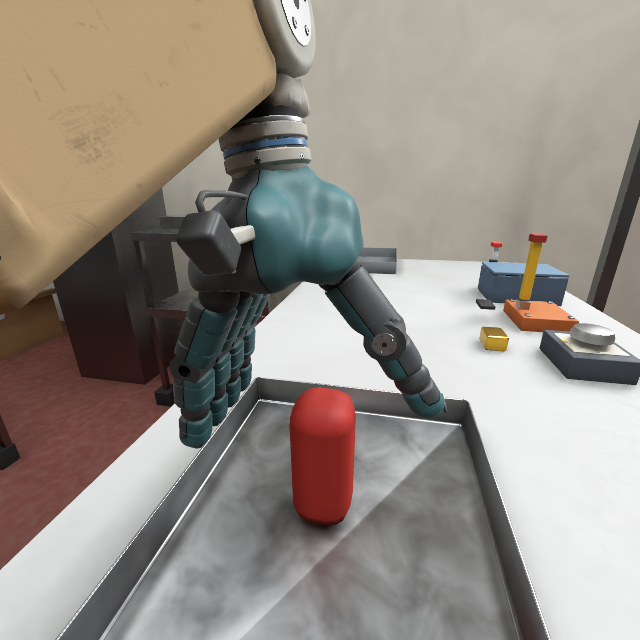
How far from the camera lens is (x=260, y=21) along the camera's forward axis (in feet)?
0.575

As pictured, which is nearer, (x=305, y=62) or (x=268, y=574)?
(x=305, y=62)

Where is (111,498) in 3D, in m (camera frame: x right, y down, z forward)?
(-0.234, 0.200, 0.375)

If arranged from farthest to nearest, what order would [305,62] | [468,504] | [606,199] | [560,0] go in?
[606,199] > [560,0] > [468,504] > [305,62]

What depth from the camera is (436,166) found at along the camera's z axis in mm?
2151

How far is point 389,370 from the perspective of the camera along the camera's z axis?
256 millimetres

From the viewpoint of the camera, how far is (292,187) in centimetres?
21.2

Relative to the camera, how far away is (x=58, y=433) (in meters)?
1.746

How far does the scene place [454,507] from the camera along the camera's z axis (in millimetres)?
359

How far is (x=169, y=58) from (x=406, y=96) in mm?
2391

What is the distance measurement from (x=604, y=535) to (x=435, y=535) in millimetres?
168

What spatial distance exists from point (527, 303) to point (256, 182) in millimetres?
861

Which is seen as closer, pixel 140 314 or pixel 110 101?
pixel 110 101

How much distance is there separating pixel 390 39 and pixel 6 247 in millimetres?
2554

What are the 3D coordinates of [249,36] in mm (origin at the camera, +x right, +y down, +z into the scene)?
(-35, -140, 165)

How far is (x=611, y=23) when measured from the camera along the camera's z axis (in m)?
1.754

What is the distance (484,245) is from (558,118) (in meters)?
0.786

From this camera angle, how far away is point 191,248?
0.144m

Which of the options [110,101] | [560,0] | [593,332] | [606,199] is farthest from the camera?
[606,199]

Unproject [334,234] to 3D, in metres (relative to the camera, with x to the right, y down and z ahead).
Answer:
(0.009, -0.053, 0.207)

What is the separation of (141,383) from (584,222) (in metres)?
3.001

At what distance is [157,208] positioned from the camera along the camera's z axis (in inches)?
85.90

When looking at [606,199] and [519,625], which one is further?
[606,199]
